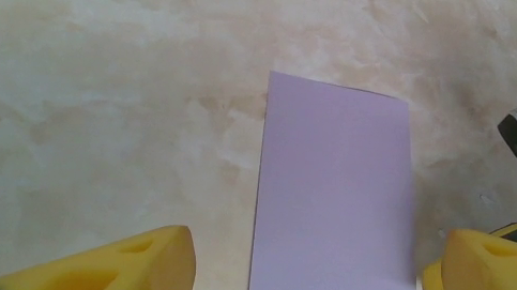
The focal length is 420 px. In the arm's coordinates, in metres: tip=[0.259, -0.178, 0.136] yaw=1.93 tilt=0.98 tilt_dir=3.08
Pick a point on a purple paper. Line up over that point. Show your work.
Purple paper: pixel (333, 285)
Going straight down, the gripper lands at: (176, 262)
Error right in the picture ≈ 0.083 m
Error up in the picture ≈ -0.009 m
Picture right, in the arm's axes = (cos(yaw), sin(yaw)) = (cos(1.93), sin(1.93)) = (-0.352, 0.936)
Picture up, in the arm's axes = (-sin(yaw), cos(yaw)) = (-0.936, -0.352)
Move = error right × picture right + error up × picture up = 0.083 × (-0.352, 0.936) + (-0.009) × (-0.936, -0.352) = (-0.021, 0.081) m
Target = tip + move = (0.259, -0.178) + (-0.021, 0.081) = (0.238, -0.097) m
Distance to move = √((-0.021)² + 0.081²) = 0.084 m
Lined up already (within 0.02 m)? 0.084 ≥ 0.02, so no
